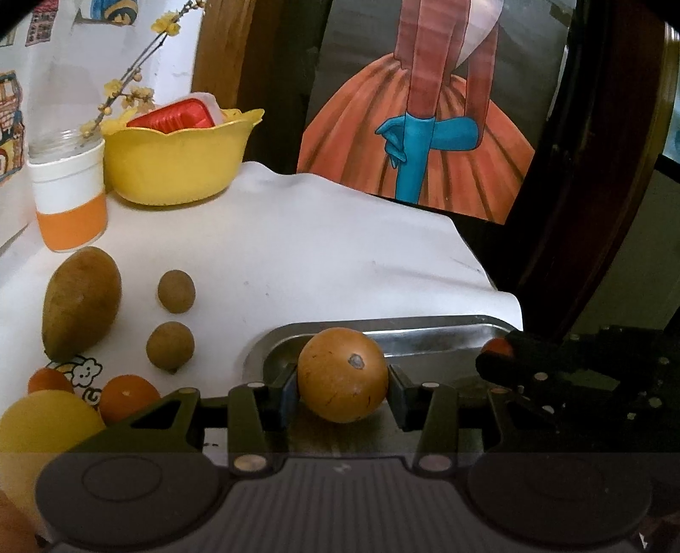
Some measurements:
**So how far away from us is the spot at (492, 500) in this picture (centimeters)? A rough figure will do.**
Approx. 4cm

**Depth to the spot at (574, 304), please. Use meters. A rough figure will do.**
Approx. 0.66m

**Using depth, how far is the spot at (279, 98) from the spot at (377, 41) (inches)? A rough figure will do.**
Approx. 10in

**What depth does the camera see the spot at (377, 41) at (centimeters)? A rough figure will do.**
Approx. 50cm

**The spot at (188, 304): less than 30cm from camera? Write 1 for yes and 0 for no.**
1

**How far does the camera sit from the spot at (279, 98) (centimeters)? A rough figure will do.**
Approx. 57cm

